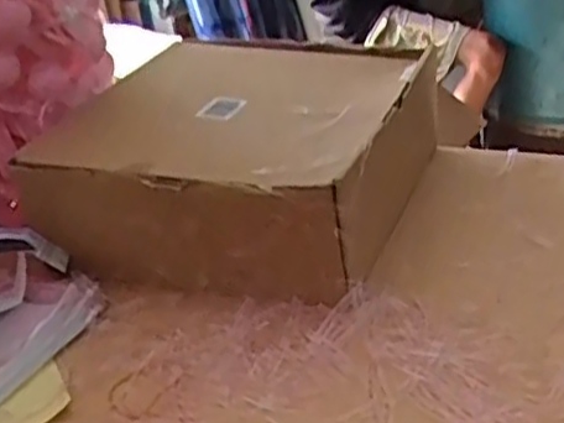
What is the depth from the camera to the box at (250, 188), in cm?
67.0
